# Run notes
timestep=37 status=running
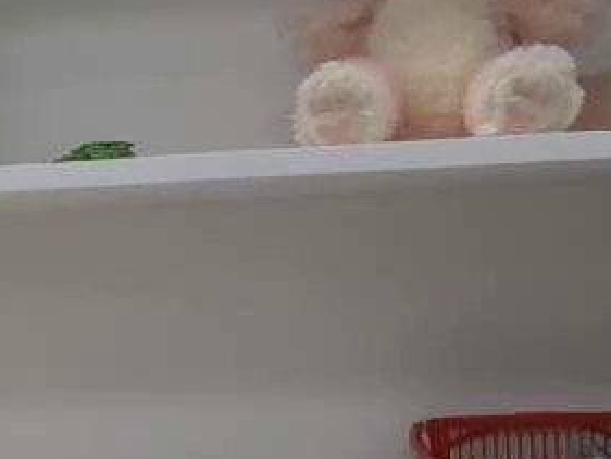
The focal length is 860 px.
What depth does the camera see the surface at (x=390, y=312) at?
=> 808 mm or so.
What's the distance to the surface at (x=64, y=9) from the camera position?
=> Close to 829 mm.
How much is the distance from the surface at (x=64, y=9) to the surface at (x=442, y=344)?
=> Estimated: 479 mm.
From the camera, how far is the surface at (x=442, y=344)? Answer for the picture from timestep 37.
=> The depth is 805 mm.
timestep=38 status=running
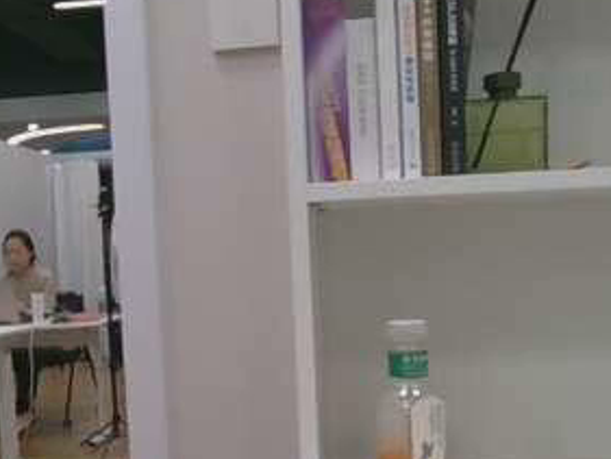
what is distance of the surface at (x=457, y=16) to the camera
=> Roughly 906 mm.
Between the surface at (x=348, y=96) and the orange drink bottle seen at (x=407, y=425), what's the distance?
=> Straight line: 343 mm.
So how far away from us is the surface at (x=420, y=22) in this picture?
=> I'd say 903 mm.
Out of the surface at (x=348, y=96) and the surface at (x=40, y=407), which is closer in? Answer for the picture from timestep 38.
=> The surface at (x=348, y=96) is closer to the camera.
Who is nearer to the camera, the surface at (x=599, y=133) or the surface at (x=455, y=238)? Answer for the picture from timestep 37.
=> The surface at (x=599, y=133) is in front.
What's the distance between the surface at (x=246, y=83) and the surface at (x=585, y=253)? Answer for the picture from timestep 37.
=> About 350 mm, straight-line.
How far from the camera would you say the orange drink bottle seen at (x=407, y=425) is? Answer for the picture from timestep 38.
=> About 845 mm from the camera.
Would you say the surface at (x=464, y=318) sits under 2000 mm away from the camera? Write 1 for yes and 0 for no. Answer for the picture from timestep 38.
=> 1
